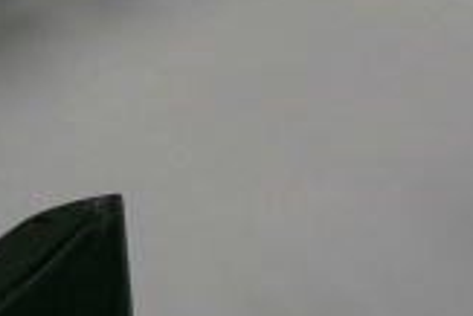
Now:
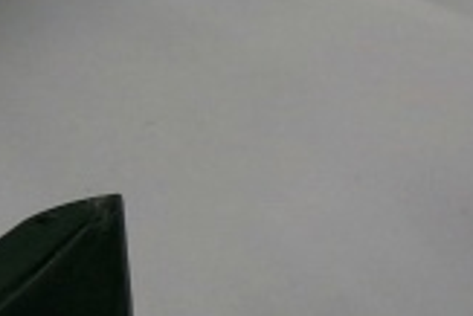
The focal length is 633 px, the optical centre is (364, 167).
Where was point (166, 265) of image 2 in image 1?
[166, 272]
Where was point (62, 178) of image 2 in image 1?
[60, 183]
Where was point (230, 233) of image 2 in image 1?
[231, 240]
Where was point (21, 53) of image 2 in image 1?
[20, 56]
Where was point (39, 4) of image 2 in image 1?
[37, 6]
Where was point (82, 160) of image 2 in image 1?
[81, 165]
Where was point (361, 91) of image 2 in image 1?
[363, 95]
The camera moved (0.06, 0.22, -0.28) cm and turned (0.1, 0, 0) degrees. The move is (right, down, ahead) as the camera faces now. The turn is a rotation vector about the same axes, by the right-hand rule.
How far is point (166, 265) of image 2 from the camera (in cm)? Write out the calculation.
In image 1: (166, 272)
Lens distortion: small
Without the rotation = (166, 272) rotated by (-0.1, 0, 0) degrees = (166, 273)
Shift in y = 273 - 265 = 8 px, too small to triangulate
Depth by eye ≈ 19.7 cm
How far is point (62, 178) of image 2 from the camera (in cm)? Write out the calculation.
In image 1: (60, 183)
Lens distortion: small
Without the rotation = (60, 183) rotated by (-0.1, 0, 0) degrees = (60, 184)
Shift in y = 184 - 178 = 6 px, too small to triangulate
Depth by eye ≈ 23.5 cm
